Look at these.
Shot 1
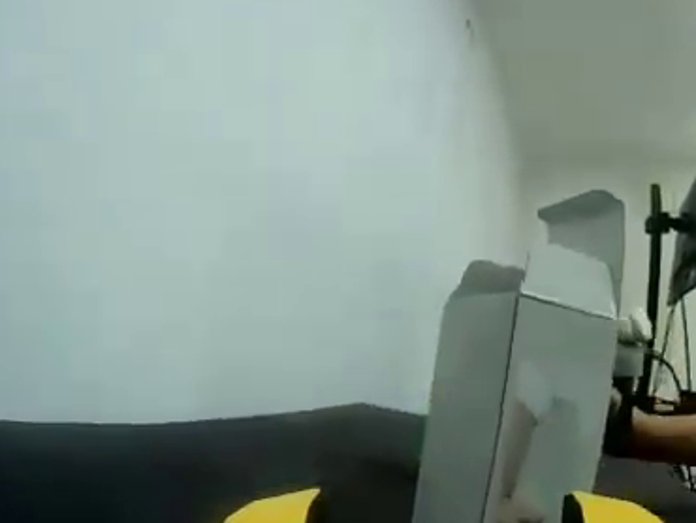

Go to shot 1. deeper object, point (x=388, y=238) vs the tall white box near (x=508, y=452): Point (x=388, y=238).
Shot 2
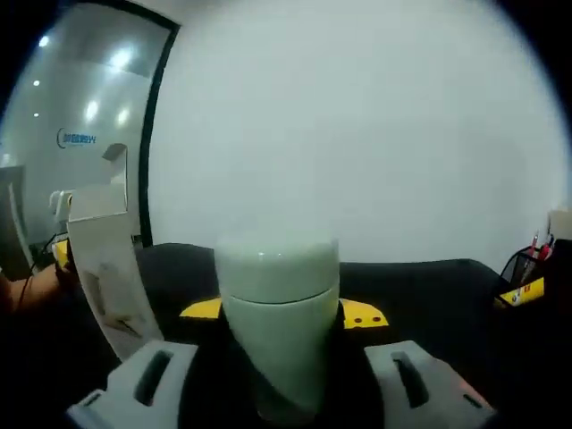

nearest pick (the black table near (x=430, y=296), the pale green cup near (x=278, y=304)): The pale green cup.
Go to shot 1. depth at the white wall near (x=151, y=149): 18.4 inches.
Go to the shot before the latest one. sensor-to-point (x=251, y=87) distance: 23.9 inches.
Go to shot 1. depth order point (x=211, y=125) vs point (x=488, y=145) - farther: Point (x=488, y=145).
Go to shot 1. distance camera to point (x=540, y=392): 6.0 inches.
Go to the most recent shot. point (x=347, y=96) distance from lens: 17.7 inches.
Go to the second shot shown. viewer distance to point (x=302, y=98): 19.5 inches.
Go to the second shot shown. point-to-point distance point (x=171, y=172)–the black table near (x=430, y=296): 38.5 inches.
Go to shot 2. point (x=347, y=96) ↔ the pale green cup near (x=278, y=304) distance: 22.3 inches.
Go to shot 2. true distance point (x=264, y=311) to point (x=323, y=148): 19.4 inches.
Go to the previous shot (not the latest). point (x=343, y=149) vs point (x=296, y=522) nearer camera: Point (x=296, y=522).
